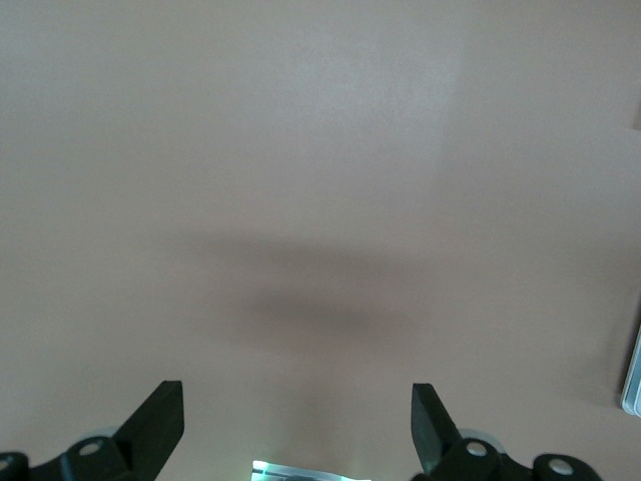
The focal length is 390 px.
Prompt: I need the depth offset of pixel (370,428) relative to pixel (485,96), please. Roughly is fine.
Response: ~12 cm

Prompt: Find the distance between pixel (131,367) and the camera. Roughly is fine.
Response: ~61 cm

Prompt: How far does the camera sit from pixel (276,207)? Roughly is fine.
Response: ~54 cm

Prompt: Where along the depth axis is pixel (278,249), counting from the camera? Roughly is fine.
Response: ~55 cm

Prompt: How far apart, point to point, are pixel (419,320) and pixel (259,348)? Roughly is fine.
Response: ~24 cm

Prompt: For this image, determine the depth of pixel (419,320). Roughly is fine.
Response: ~57 cm

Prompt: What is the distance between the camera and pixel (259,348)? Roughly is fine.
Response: ~59 cm

